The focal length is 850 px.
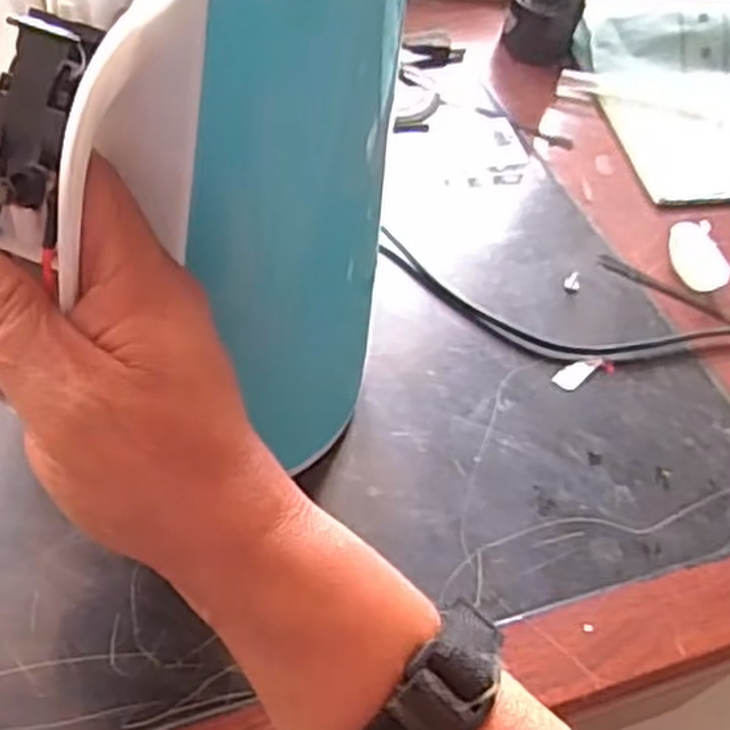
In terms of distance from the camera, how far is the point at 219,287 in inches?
12.57

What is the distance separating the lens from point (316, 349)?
1.210 feet

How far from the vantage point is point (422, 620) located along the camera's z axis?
0.248m

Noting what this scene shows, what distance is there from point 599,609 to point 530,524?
1.85 inches

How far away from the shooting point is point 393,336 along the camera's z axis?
18.14 inches

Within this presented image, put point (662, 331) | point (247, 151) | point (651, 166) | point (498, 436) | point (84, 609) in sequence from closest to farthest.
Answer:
point (247, 151), point (84, 609), point (498, 436), point (662, 331), point (651, 166)

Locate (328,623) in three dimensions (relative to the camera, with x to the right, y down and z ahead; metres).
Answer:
(-0.010, 0.073, 0.235)

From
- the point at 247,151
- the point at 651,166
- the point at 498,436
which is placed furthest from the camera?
the point at 651,166

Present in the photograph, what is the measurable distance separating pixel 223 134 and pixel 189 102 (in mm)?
37

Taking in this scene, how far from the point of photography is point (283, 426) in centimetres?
37.4

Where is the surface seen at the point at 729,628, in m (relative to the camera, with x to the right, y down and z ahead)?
(0.154, 0.115, 0.381)

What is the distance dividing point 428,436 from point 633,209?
0.224m

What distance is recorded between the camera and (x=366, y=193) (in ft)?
1.102

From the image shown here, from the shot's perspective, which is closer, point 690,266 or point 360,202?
point 360,202

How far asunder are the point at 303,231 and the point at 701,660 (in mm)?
243

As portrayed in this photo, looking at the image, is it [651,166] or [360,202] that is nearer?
[360,202]

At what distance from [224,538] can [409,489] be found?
0.599ft

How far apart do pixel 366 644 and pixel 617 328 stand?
302mm

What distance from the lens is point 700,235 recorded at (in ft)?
1.701

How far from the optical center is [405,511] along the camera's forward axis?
394 millimetres

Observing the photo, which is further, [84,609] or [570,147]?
[570,147]

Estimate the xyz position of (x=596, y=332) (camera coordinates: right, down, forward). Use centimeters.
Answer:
(12.0, -1.4, 48.7)

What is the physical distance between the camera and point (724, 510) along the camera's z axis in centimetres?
42.6
